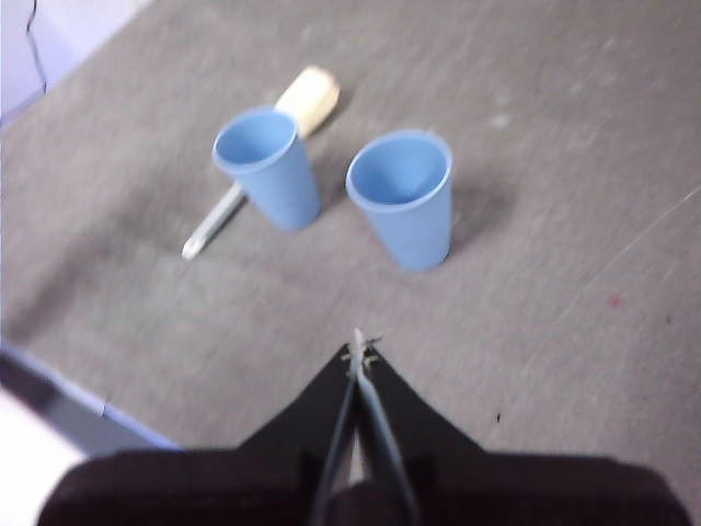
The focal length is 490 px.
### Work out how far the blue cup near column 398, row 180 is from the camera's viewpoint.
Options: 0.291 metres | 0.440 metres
0.440 metres

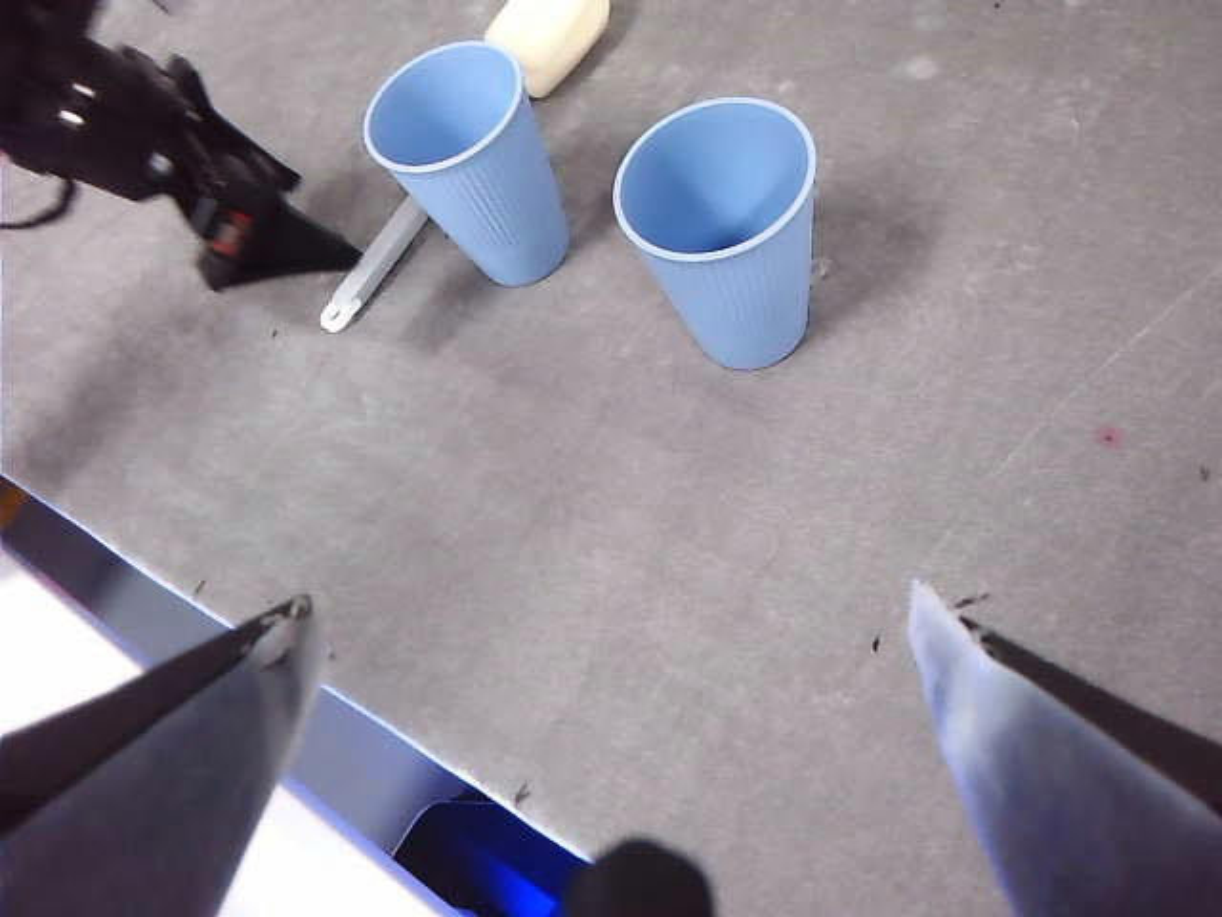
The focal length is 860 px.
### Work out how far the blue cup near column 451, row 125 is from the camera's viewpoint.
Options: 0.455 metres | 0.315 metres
0.455 metres

